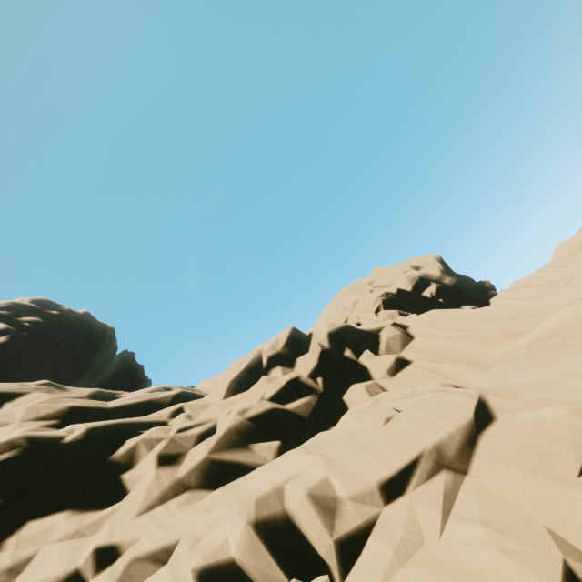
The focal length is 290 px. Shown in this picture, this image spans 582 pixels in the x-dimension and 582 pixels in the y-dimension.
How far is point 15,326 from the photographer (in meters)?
32.8

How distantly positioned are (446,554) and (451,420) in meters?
2.44

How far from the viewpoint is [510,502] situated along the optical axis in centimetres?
457

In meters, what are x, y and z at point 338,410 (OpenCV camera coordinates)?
(1.86, 4.67, 11.37)

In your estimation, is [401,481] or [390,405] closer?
[401,481]

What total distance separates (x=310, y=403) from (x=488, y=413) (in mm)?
6243

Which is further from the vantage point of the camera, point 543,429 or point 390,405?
point 390,405

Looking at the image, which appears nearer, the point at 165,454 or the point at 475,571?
the point at 475,571

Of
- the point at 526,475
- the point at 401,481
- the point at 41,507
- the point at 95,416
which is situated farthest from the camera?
the point at 95,416

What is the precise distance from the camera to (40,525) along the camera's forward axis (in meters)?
7.82

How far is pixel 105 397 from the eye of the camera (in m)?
13.6

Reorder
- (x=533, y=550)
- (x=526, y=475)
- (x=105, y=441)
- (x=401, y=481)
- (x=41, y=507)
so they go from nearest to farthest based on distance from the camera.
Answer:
(x=533, y=550), (x=526, y=475), (x=401, y=481), (x=41, y=507), (x=105, y=441)

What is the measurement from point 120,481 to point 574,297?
51.7 ft

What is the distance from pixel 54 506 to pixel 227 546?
6.43 m

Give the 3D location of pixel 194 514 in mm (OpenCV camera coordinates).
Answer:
(-2412, 5559, 7246)

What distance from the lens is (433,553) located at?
14.0 ft

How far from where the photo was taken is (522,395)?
6000 millimetres

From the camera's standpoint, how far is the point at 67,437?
31.7ft

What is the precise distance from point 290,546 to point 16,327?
1630 inches

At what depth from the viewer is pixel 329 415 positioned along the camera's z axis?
1111 centimetres

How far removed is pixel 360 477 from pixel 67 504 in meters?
8.64

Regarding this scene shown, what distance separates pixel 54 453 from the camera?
30.9ft

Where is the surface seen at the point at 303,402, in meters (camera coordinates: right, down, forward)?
(0.47, 4.24, 11.07)
